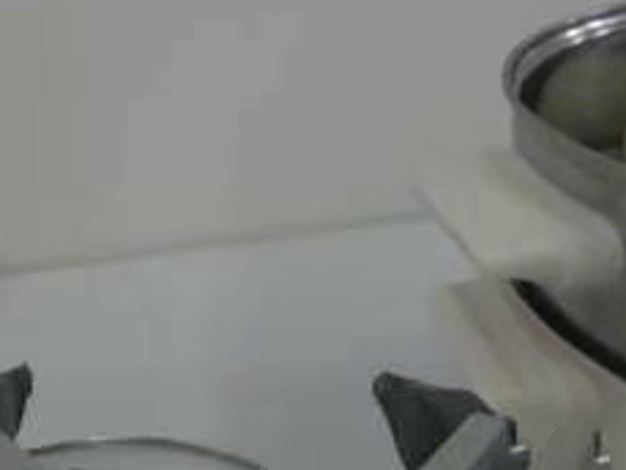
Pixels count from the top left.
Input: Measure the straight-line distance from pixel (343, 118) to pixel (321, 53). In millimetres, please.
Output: 55 mm
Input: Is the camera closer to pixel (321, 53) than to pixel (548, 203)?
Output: No
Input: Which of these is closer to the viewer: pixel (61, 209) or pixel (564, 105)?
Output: Pixel (564, 105)
